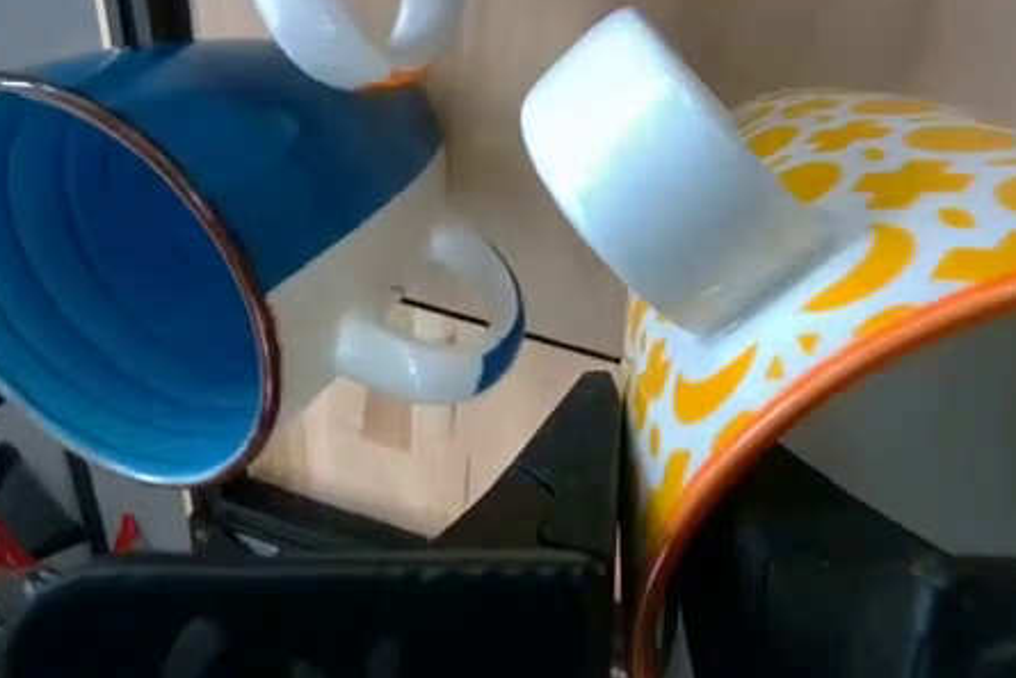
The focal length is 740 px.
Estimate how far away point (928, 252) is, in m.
0.068
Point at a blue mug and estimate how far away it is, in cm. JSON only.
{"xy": [124, 229], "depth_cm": 18.2}
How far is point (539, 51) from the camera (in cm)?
19.8
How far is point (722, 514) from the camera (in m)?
0.069
